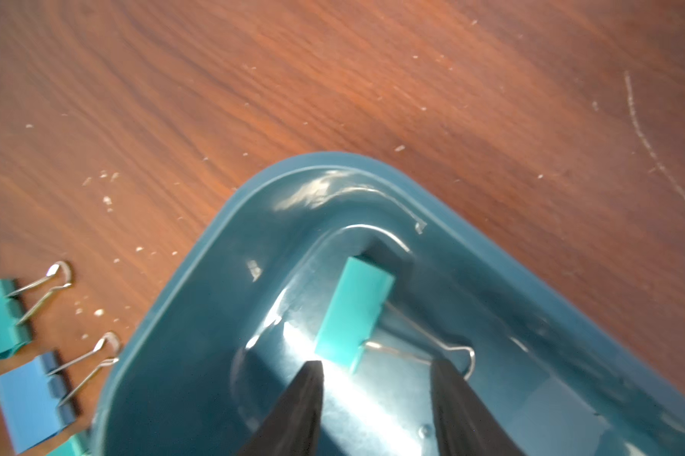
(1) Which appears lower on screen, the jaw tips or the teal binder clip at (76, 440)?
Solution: The teal binder clip at (76, 440).
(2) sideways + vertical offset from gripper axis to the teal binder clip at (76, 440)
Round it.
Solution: Left 20 cm, down 11 cm.
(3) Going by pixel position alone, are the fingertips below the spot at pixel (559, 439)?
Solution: No.
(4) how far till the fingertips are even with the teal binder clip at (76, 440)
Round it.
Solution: 3 cm.
